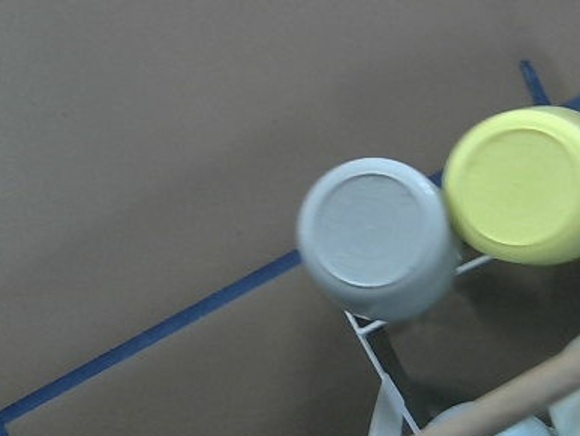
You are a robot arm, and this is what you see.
Input: What's the z-distance of point (8, 133) from the camera?
Output: 0.468 m
Input: How far is point (214, 376) from me, looking through this camera?
Output: 0.439 m
Input: Please tell me the depth of point (187, 89) as seen from the camera.
Output: 0.448 m
